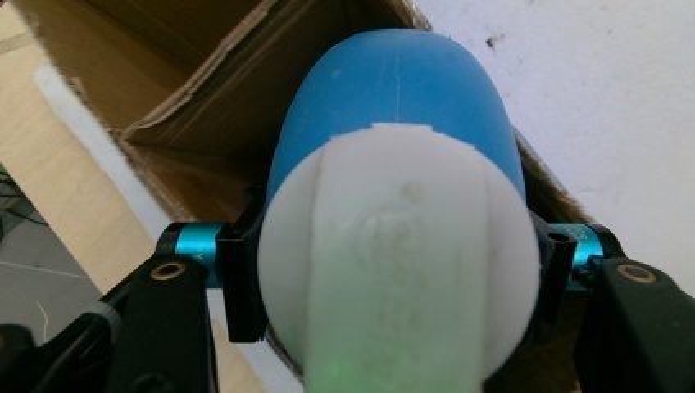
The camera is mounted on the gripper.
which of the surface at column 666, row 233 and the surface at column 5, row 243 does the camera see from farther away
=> The surface at column 5, row 243 is farther.
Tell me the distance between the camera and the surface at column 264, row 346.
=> Approximately 285 millimetres.
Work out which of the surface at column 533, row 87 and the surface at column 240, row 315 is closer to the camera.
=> The surface at column 240, row 315, by the look of it.
